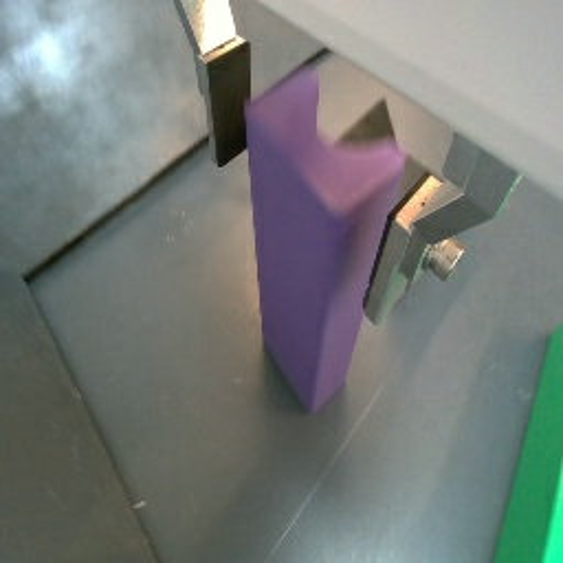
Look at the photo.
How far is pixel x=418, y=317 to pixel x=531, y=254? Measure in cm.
It comes to 11.7cm.
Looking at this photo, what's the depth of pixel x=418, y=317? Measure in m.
It's roughly 0.269m from the lens.
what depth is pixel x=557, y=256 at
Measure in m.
I'd say 0.293m.
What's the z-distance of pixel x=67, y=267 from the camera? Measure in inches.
It's about 11.7in away.
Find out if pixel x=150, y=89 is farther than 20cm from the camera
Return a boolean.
true
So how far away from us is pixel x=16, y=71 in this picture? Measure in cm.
Close to 28.0cm.
